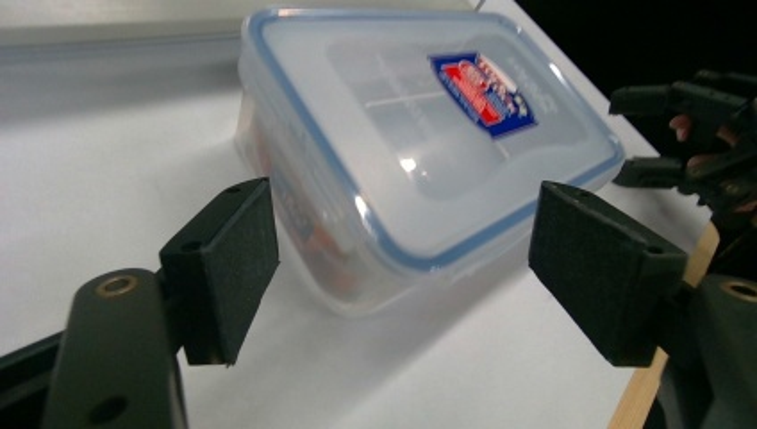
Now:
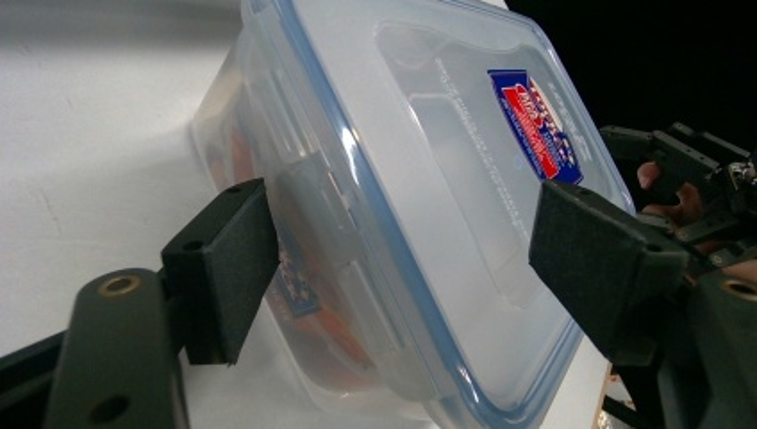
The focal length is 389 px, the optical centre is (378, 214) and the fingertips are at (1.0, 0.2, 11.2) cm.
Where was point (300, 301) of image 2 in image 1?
[304, 227]
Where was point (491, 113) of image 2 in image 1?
[433, 89]
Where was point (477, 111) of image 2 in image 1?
[418, 90]
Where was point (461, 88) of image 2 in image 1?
[403, 76]
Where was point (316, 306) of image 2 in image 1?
[312, 227]
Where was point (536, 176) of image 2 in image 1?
[476, 127]
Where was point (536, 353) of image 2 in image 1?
[468, 229]
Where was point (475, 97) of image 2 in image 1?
[418, 80]
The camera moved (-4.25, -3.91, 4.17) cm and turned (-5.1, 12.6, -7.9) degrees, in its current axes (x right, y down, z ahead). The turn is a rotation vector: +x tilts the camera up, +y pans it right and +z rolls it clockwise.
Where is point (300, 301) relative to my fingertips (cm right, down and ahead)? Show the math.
Match in image 1: (304, 227)
Lens distortion: small
Corrected for the turn = (304, 227) rotated by (5.1, -12.6, 7.9) degrees = (211, 175)
Parallax in y = 175 - 301 = -126 px
Pixels from centre = 175 - 214 = -39 px
Depth = (focal length * move down - pixels from centre * move ahead) / parallax = (389 * (-3.91) - (-39) * 4.17) / (-126) = (-1520.99 - (-162.63)) / (-126) = -1358.36 / (-126) = 10.8 cm
Right of the camera = (x - centre x) * depth / focal length = (300 - 378) * 10.8 / 389 = -2.2 cm
Down from the camera = (y - centre y) * depth / focal length = (301 - 214) * 10.8 / 389 = 2.4 cm
From the fingertips = (right, down, depth) - fingertips = (-2.2, 2.4, 10.8) - (1.0, 0.2, 11.2) = (-3.2, 2.2, -0.4) cm
Would the fingertips close on that exact spot? no
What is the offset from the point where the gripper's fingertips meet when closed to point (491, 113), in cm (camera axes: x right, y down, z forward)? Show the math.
Match in image 1: (433, 89)
Lens distortion: small
Corrected for the turn = (433, 89) rotated by (5.1, -12.6, 7.9) degrees = (367, 54)
Parallax in x = 367 - 491 = -124 px
Pixels from centre = 367 - 378 = -11 px
Depth = (focal length * move right - pixels from centre * move ahead) / parallax = (389 * (-4.25) - (-11) * 4.17) / (-124) = (-1653.25 - (-45.87)) / (-124) = -1607.38 / (-124) = 13.0 cm
Right of the camera = (x - centre x) * depth / focal length = (491 - 378) * 13.0 / 389 = 3.8 cm
Down from the camera = (y - centre y) * depth / focal length = (113 - 214) * 13.0 / 389 = -3.4 cm
From the fingertips = (right, down, depth) - fingertips = (3.8, -3.4, 13.0) - (1.0, 0.2, 11.2) = (2.8, -3.6, 1.8) cm
Would the fingertips close on that exact spot? no
